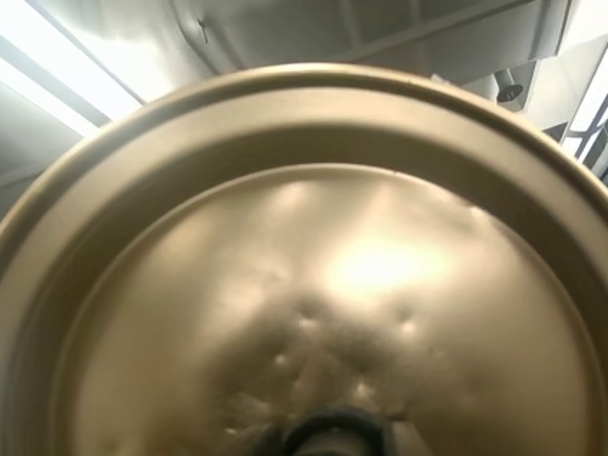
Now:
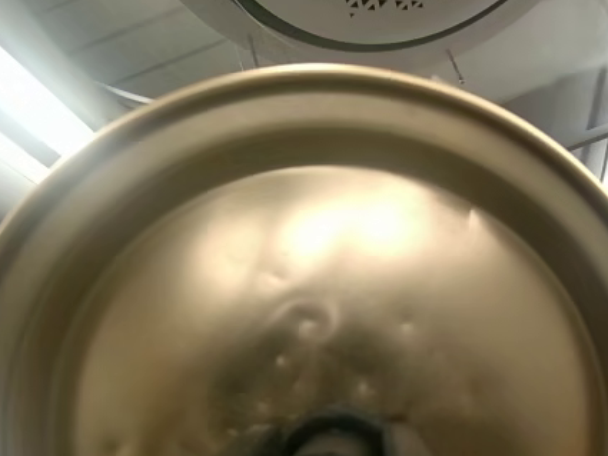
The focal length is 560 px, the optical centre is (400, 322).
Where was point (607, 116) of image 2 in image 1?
out of view
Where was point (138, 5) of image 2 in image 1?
out of view
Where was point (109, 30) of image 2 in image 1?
out of view
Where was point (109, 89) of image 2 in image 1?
out of view
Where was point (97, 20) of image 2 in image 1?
out of view
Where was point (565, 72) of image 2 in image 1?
out of view
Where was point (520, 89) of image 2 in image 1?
out of view
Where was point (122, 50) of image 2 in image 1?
out of view
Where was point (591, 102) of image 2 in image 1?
out of view
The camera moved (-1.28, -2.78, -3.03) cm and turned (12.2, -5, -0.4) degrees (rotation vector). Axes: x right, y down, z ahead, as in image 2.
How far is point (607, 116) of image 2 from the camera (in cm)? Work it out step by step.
Match in image 1: out of view, so can't triangulate
Estimated depth ~ 176.5 cm
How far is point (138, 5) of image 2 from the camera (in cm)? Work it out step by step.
Match in image 1: out of view, so can't triangulate
Estimated depth ~ 136.1 cm
